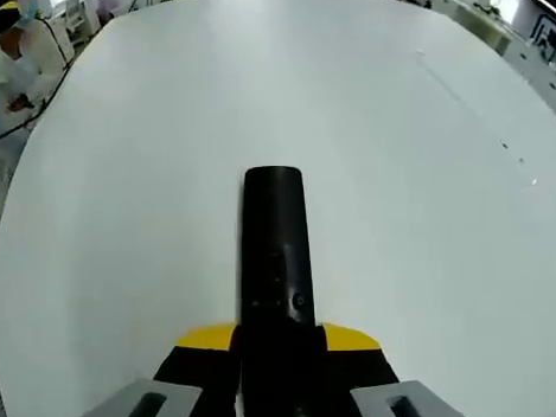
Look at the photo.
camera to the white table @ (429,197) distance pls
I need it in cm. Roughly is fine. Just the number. 16
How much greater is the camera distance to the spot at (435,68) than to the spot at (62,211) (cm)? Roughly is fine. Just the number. 13
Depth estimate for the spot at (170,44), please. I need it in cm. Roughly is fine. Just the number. 28
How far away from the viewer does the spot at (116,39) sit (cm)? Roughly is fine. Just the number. 32
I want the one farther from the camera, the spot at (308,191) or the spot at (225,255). spot at (308,191)
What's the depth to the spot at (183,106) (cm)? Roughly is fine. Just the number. 21
